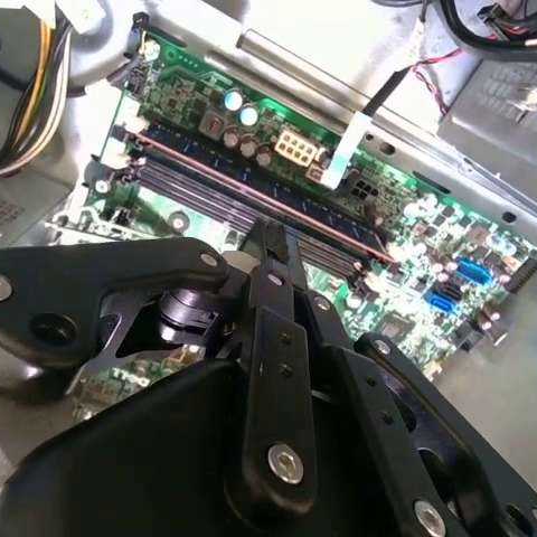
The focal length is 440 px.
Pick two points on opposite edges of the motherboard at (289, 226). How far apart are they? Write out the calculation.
Real span: about 24.3 cm
Edge pixels: (109, 134), (503, 335)
Apparent span = sqrt((503 - 109)^2 + (335 - 134)^2) = 442 px
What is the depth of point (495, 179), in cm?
17.8
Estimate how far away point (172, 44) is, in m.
0.20
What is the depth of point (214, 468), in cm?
6.5
